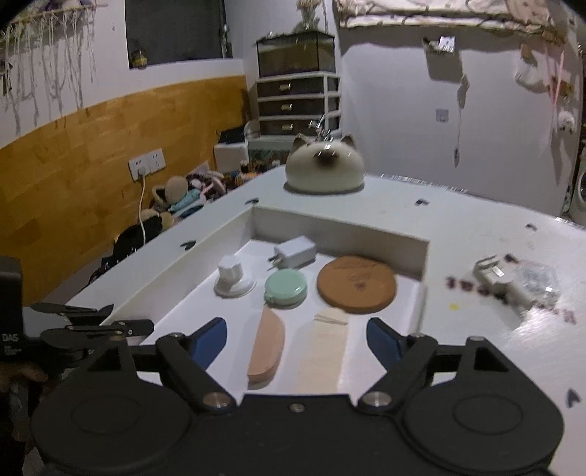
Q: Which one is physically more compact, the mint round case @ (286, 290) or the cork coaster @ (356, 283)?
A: the mint round case
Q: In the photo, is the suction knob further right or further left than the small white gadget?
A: left
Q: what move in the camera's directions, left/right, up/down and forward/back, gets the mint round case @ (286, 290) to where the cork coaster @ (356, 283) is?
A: 81 millimetres right / 6 millimetres up / 9 millimetres forward
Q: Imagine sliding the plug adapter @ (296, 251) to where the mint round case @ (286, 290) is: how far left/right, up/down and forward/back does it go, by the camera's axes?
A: 11 millimetres left / 45 millimetres down / 49 millimetres back
